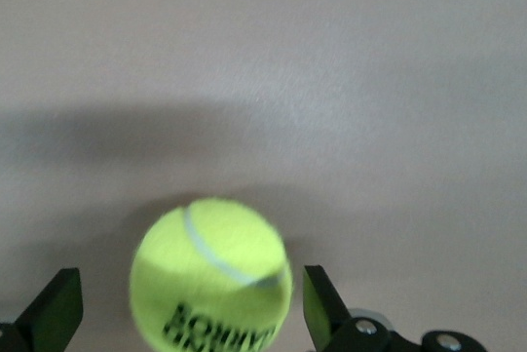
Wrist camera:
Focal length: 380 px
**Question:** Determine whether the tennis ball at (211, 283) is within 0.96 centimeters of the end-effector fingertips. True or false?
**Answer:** False.

